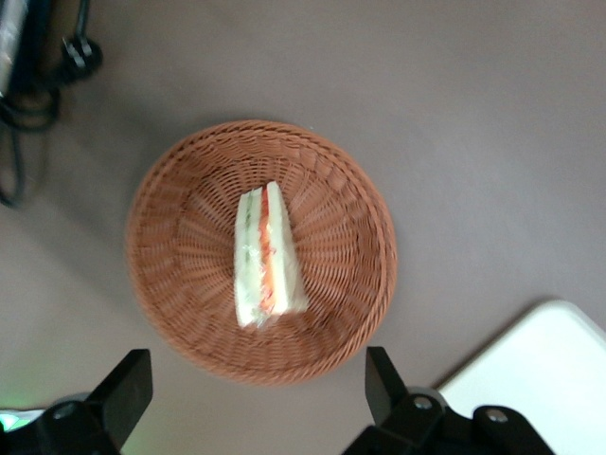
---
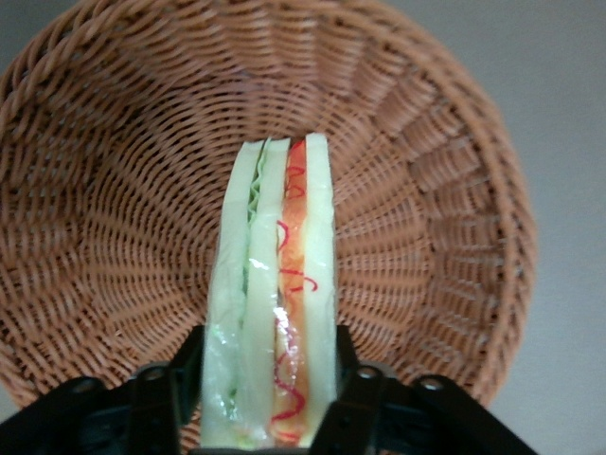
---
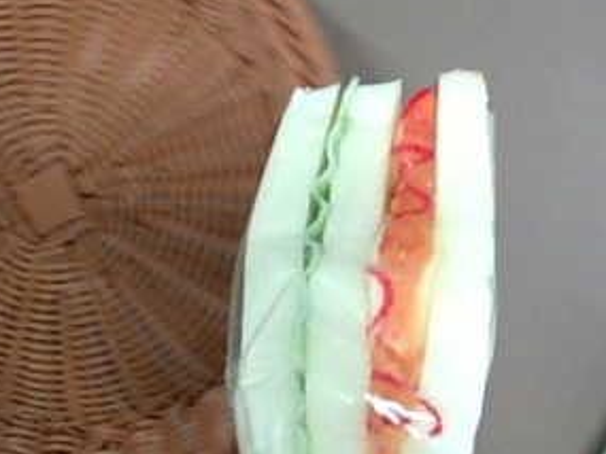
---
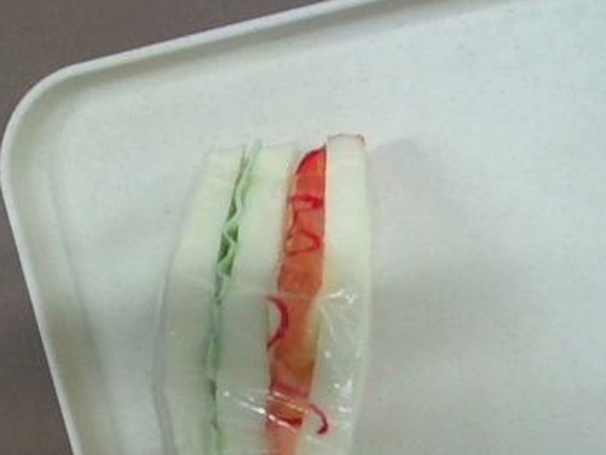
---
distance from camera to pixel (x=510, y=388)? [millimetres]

211

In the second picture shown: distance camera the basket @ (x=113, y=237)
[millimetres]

227

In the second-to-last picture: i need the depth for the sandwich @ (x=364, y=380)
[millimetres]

130

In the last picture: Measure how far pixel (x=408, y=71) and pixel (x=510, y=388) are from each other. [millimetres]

105

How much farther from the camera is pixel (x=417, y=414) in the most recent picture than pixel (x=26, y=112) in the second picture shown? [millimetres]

47

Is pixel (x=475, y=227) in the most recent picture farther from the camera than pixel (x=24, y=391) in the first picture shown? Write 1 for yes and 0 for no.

0

